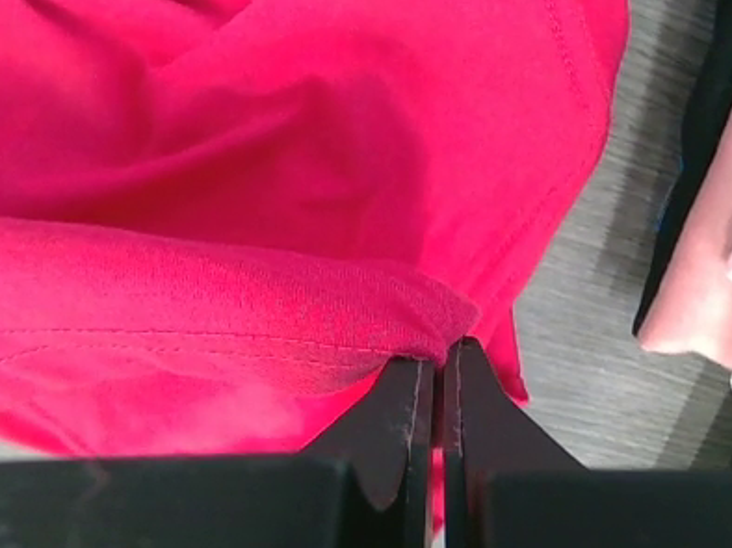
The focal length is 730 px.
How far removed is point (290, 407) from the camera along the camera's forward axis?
210 mm

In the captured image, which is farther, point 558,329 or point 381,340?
point 558,329

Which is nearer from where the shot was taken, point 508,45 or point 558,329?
point 508,45

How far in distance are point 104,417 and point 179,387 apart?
0.077 ft

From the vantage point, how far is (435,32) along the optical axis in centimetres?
19.6

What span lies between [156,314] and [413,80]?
0.320 ft

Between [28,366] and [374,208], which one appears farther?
[374,208]

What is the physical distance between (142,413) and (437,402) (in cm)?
13.4

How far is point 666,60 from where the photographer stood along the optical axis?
0.222m

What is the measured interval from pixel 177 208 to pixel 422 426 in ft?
0.448

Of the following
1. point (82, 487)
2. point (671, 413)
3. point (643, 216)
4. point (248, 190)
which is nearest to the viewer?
point (82, 487)

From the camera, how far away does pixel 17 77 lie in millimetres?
202

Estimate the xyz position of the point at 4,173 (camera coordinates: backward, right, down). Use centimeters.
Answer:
(-20.8, -9.7, -2.7)

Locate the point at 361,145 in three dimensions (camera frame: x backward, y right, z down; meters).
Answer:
(-0.208, -0.001, -0.036)

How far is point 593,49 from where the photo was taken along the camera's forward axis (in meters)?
0.196

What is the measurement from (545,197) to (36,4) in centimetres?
14.5

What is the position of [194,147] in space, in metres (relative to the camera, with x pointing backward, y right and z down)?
(-0.207, -0.047, -0.035)

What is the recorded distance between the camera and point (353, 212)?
0.212 meters

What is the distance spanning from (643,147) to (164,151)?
0.491 feet

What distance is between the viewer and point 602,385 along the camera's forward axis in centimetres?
26.4

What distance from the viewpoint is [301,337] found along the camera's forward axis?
0.139 m

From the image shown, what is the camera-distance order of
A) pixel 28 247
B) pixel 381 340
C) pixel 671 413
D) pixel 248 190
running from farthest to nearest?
pixel 671 413 → pixel 248 190 → pixel 28 247 → pixel 381 340

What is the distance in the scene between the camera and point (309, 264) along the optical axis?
14.5cm
